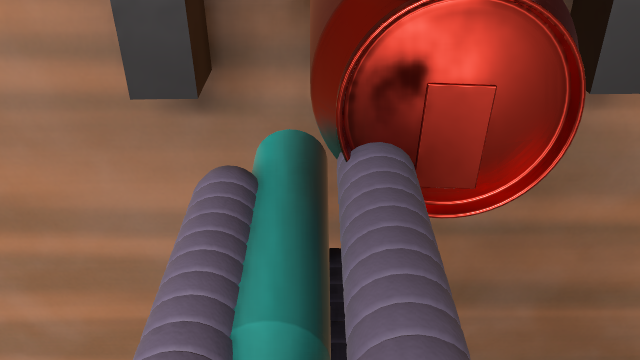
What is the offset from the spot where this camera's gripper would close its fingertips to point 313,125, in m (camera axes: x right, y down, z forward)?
(-0.001, -0.029, 0.105)

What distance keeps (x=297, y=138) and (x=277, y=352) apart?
0.070 m

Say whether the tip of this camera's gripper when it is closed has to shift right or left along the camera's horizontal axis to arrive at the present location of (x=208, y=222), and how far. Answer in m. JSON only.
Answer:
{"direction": "left", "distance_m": 0.020}

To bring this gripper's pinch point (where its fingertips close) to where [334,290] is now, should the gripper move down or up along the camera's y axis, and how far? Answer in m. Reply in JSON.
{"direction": "down", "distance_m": 0.020}

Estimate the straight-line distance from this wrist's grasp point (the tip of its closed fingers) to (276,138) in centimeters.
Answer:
1.9

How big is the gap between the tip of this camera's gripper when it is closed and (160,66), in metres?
0.093

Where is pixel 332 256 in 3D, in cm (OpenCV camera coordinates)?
(0.3, 1.9, 13.9)

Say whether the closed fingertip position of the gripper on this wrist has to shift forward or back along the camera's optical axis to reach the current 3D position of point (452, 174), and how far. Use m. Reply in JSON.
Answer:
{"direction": "back", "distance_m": 0.020}

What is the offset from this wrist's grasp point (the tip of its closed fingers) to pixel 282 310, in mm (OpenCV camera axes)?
(-4, 16, -50)

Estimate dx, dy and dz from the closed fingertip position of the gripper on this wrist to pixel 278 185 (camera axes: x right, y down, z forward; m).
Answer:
(-0.007, -0.004, -0.016)

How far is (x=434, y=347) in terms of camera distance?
2.76 inches

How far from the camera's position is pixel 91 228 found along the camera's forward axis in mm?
275

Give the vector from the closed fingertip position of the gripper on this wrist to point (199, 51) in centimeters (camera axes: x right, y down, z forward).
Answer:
(-4.3, -5.3, 6.9)

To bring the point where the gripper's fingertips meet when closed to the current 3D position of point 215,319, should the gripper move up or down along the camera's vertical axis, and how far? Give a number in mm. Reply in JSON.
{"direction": "down", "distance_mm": 17}

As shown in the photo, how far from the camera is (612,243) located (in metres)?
0.279

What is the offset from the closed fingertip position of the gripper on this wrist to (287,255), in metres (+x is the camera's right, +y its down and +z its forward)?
(-0.004, 0.009, -0.037)

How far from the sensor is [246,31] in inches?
8.84

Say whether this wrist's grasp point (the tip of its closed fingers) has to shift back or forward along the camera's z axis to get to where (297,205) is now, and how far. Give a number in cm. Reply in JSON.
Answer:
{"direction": "back", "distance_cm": 2.2}

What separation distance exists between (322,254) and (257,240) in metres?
0.013
